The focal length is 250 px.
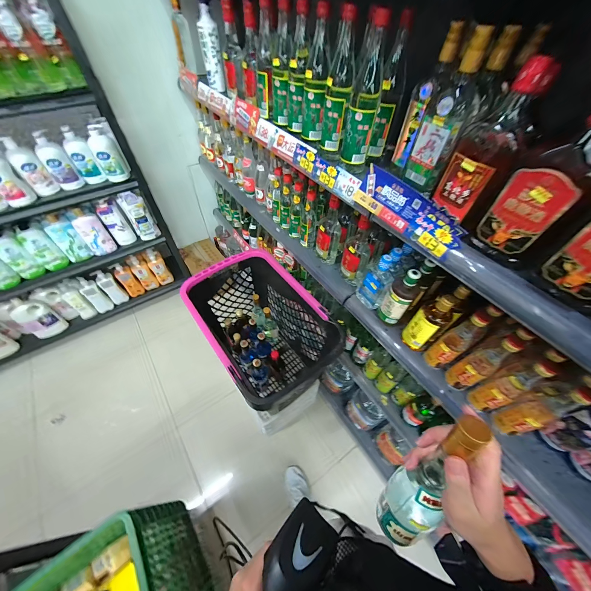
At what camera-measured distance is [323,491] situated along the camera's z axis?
1144 millimetres

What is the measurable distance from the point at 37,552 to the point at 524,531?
127.6 cm

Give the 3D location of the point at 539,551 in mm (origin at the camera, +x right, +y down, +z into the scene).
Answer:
(589, 619, 600)

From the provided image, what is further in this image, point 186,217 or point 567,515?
point 186,217

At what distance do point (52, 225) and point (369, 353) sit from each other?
151.7 centimetres

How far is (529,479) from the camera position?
520 mm

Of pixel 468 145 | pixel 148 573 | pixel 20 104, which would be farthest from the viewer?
pixel 20 104

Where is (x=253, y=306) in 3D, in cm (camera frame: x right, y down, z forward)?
(-19.9, 5.3, 119.0)

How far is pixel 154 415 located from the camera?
166.1 cm

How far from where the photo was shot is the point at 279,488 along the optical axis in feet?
3.69

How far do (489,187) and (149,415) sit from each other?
2015 millimetres

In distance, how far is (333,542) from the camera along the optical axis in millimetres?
324

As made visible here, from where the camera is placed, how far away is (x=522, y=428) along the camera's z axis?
1.651 feet

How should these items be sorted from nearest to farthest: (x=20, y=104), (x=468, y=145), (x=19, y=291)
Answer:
(x=468, y=145) < (x=20, y=104) < (x=19, y=291)

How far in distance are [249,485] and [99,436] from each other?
928 millimetres

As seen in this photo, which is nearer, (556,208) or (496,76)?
(556,208)

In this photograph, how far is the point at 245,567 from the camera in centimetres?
31.9

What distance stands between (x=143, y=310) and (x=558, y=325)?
6.417 ft

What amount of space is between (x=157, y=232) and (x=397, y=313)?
1357mm

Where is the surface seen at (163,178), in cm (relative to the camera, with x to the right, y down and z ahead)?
(-75.4, -67.2, 142.4)

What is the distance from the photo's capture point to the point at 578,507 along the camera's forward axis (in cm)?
47.7

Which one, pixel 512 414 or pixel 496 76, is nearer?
pixel 496 76

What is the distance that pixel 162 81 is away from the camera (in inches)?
44.99
